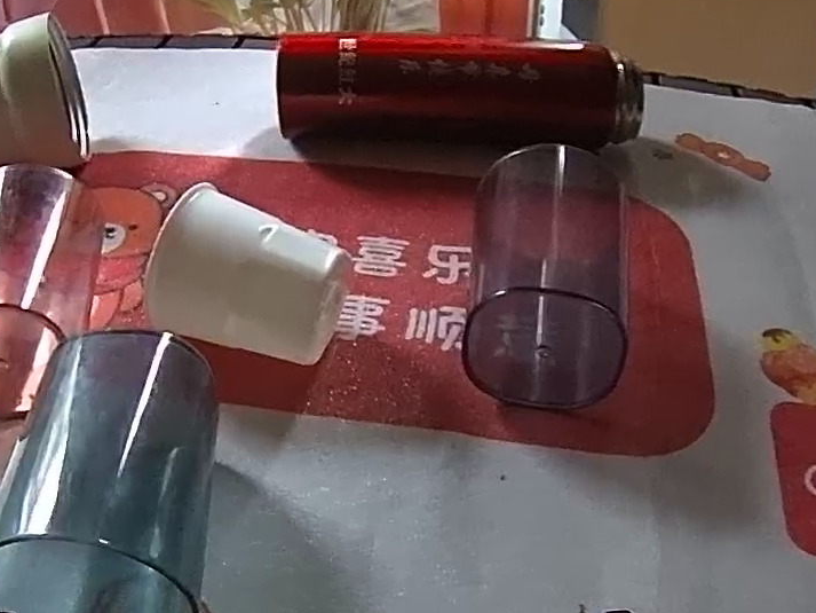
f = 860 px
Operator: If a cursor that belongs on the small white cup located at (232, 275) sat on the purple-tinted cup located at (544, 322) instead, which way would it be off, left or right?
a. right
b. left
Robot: a. right
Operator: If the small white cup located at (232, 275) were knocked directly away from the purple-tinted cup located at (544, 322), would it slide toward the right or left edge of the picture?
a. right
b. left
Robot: b. left
